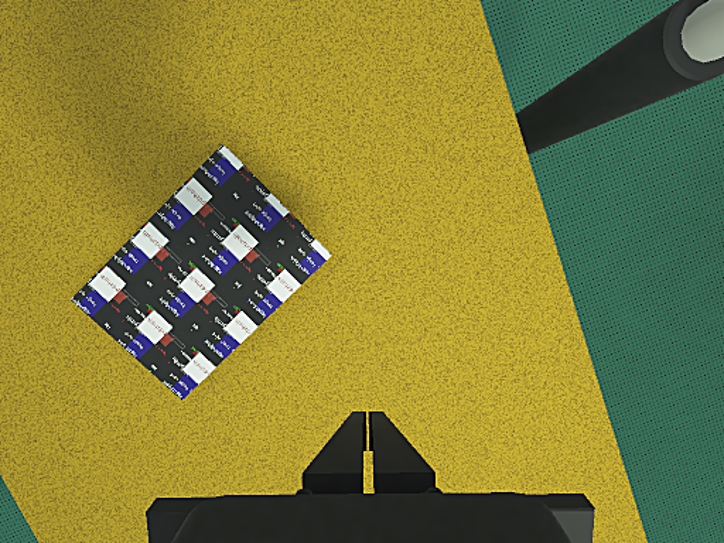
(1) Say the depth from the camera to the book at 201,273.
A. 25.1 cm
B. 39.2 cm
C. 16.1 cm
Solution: B.
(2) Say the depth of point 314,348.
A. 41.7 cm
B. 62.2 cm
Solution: A.
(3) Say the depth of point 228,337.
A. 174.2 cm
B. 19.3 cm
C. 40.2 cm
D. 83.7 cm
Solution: C.
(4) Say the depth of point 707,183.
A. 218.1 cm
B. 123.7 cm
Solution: B.
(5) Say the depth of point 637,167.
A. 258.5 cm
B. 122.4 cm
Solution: B.
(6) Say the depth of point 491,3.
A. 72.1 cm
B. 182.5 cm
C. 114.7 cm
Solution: C.
